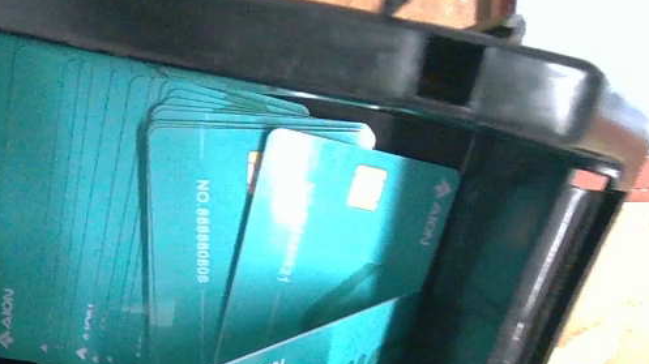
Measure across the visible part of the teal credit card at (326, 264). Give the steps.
True span: about 5.1 cm
Endpoints: (242, 244), (420, 287)
Span in pixels = sqrt((420 - 242)^2 + (287 - 244)^2) = 183 px
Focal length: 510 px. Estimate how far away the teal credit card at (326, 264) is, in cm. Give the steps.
Depth = focal length * true span / span in pixels = 510 * 5.1 / 183 = 14.2 cm
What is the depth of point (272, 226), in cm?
12.9
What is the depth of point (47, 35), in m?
0.060
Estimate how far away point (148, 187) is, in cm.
12.5
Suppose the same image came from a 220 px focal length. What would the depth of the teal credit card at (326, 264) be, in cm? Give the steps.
Depth = focal length * true span / span in pixels = 220 * 5.1 / 183 = 6.1 cm
